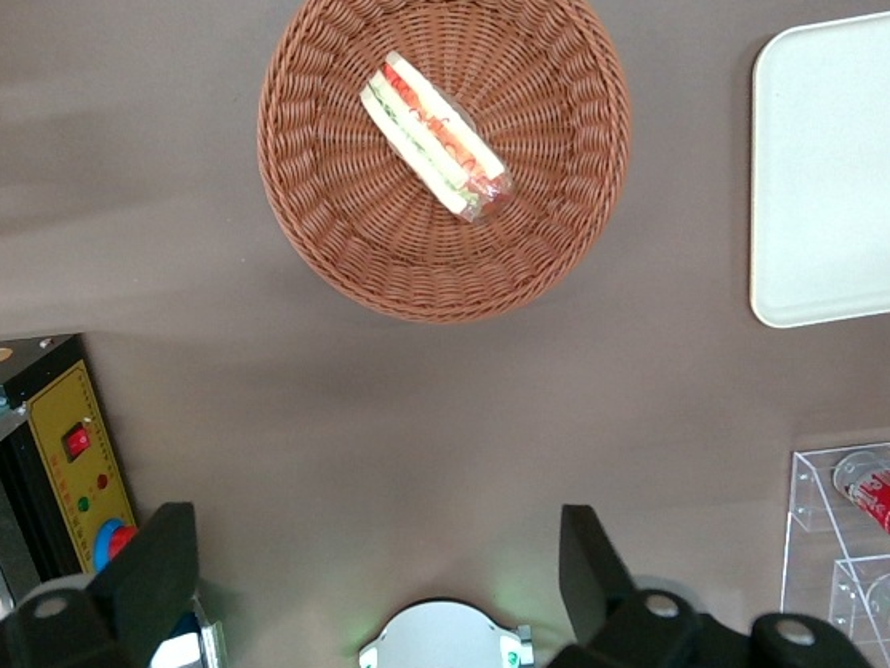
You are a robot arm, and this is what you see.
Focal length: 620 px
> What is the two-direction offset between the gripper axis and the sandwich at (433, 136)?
Aligning the claw with the sandwich at (433, 136) in the gripper's own frame takes 1.7 centimetres to the right and 13.1 centimetres up.
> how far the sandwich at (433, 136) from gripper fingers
The sandwich at (433, 136) is 32.9 centimetres away.
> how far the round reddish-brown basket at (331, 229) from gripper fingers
The round reddish-brown basket at (331, 229) is 40.2 centimetres away.
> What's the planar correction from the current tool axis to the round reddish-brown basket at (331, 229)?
In the tool frame, pointing the fingers straight at the round reddish-brown basket at (331, 229) calls for a shift of 7.1 centimetres to the left and 6.3 centimetres up.
